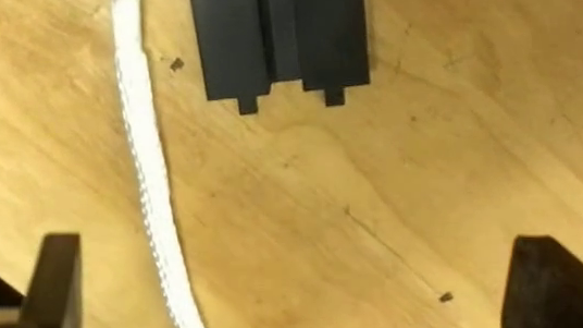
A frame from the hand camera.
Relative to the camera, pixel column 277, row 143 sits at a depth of 35.1 centimetres.
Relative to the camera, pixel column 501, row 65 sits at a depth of 33.0 centimetres.
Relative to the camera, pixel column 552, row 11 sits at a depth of 31.9 centimetres.
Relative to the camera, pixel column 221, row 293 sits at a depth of 39.2 centimetres.
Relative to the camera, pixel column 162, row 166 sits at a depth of 35.6 centimetres.
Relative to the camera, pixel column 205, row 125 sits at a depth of 34.9 centimetres.
